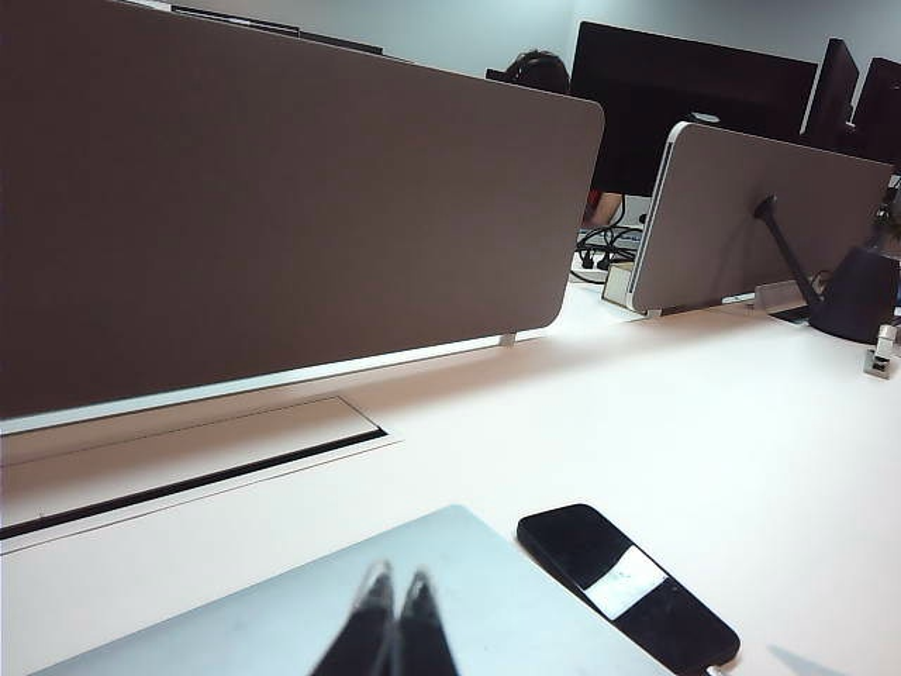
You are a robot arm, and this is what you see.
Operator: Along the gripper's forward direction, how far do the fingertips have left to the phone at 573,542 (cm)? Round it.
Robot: 29 cm.
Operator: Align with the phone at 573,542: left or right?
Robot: Right.
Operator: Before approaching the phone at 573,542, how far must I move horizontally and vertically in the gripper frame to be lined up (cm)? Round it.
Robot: Right 9 cm and down 30 cm.
